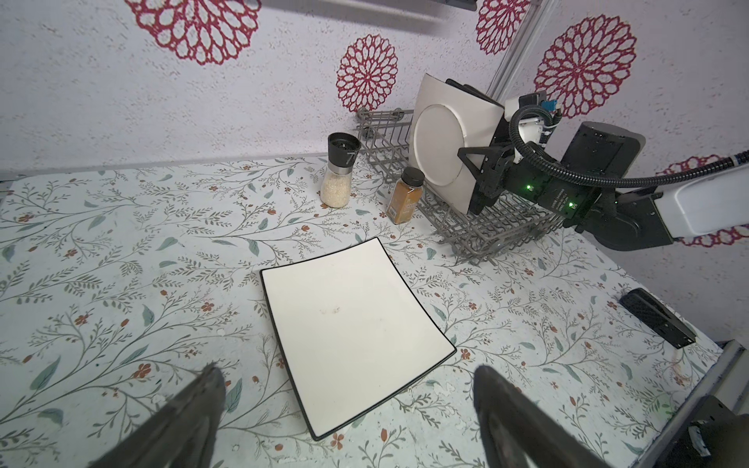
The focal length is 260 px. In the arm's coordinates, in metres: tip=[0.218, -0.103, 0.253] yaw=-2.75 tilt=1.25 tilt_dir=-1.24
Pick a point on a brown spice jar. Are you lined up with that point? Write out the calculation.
Brown spice jar: at (407, 192)
Going straight down, the gripper lands at: (305, 467)
Error right in the image: about 0.145 m
Error up in the image: about 0.373 m
Image right, in the arm's axes = (cos(yaw), sin(yaw)) = (cos(-2.75), sin(-2.75)) = (-0.924, -0.382)
Image up, in the arm's axes = (-sin(yaw), cos(yaw)) = (0.382, -0.924)
Move = error right * image right + error up * image up = 0.145 * (-0.924, -0.382) + 0.373 * (0.382, -0.924) = (0.009, -0.400) m
Target = tip + move = (0.218, -0.103) + (0.009, -0.400) = (0.227, -0.503) m
Distance to move = sqrt(0.009^2 + (-0.400)^2) = 0.400 m
Lined up (within 0.02 m)? 0.400 >= 0.02, so no
